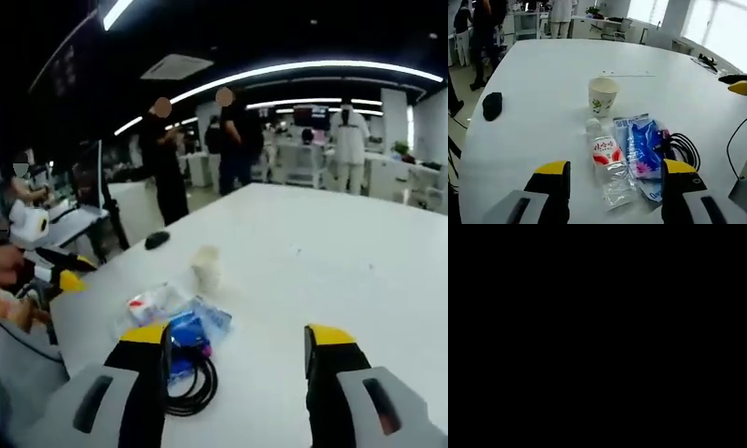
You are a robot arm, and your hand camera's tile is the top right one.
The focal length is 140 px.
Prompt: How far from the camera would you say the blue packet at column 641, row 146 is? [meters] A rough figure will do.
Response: 0.27 meters

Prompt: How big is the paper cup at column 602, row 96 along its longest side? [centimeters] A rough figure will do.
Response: 10 centimeters

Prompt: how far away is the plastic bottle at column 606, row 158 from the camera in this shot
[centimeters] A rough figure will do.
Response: 20 centimeters

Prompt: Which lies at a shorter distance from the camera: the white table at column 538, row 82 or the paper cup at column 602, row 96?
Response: The paper cup

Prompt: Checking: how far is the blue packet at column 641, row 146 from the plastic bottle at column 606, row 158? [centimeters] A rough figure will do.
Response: 10 centimeters

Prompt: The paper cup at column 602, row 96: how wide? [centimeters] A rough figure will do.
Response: 6 centimeters

